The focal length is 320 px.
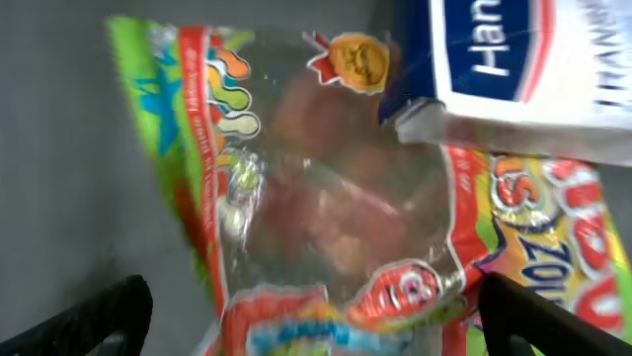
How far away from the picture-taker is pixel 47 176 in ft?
0.410

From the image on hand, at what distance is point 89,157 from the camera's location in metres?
0.125

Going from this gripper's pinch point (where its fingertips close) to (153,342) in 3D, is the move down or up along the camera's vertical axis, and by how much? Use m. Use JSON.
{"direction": "down", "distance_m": 0.040}

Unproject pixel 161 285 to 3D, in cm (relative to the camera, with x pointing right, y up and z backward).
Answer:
(-6.8, -4.6, -13.8)

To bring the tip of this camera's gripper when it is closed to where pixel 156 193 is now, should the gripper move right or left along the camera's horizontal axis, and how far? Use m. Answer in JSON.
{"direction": "left", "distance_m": 0.064}

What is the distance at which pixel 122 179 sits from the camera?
0.417 feet

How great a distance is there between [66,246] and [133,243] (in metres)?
0.027

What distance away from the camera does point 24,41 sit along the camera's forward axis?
0.115m

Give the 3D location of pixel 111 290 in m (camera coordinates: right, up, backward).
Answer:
(-0.052, -0.028, -0.080)

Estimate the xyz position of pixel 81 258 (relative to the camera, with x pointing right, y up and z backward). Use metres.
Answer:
(-0.099, -0.033, -0.133)

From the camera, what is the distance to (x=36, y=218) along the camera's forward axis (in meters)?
0.128

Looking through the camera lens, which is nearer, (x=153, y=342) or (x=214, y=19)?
(x=214, y=19)

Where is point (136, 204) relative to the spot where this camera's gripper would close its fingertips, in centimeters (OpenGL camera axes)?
(-7.3, 2.3, -3.4)

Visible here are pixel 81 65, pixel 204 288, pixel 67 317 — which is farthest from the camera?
pixel 204 288

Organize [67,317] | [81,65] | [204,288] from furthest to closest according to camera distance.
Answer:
[204,288] > [81,65] > [67,317]

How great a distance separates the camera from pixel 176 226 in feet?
0.436

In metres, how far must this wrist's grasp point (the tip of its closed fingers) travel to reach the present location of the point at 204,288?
0.067

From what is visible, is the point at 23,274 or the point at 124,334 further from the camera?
the point at 23,274

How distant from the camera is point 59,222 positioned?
12.9 centimetres

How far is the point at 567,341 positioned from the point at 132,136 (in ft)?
0.474

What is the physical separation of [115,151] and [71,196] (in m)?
0.026

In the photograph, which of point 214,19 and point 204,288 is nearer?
point 214,19

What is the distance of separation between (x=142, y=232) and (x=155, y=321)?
0.138 ft

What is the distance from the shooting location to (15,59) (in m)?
0.116

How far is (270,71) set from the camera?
0.120 m

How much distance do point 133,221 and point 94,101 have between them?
49 millimetres

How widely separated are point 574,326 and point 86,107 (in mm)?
161
